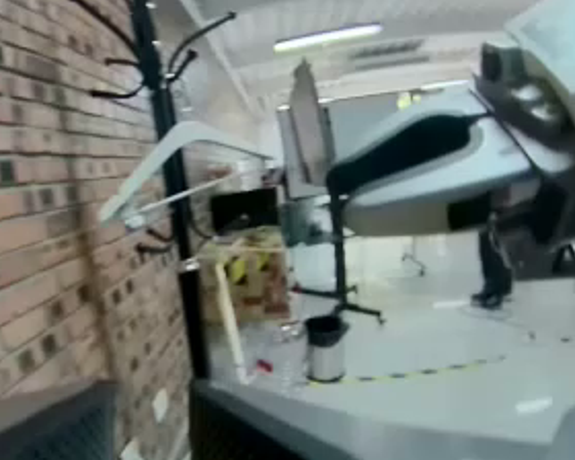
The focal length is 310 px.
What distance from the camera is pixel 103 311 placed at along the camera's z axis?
24.63 inches

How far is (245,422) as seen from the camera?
0.087 m

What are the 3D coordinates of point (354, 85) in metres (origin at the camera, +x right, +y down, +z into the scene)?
(1.195, -2.307, 5.159)

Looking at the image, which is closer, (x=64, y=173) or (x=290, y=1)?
(x=64, y=173)

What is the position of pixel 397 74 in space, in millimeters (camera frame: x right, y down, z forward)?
(1944, -2474, 5186)

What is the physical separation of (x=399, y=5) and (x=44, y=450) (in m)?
4.713

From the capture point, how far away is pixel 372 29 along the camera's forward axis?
13.089 feet

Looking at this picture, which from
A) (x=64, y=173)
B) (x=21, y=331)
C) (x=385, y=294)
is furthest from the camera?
(x=385, y=294)

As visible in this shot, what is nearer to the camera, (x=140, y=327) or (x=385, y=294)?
(x=140, y=327)

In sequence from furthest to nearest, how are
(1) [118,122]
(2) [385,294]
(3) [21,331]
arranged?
(2) [385,294] > (1) [118,122] > (3) [21,331]

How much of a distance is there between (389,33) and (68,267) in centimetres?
491.5

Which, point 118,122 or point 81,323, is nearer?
point 81,323

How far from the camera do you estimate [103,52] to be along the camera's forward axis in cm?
69.6

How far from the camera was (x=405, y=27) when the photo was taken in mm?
4100

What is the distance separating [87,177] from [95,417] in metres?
0.670

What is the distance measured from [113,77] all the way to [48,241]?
22.40 inches

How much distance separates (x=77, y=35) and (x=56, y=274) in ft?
1.960

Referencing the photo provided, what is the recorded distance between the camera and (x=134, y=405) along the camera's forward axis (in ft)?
2.412

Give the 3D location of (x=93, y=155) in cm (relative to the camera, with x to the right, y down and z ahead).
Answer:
(-44.5, -18.9, 62.5)

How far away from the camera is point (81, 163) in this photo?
571 millimetres

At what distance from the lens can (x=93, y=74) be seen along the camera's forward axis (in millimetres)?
638

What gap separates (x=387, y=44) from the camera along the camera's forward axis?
4314 millimetres

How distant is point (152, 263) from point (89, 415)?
939 mm
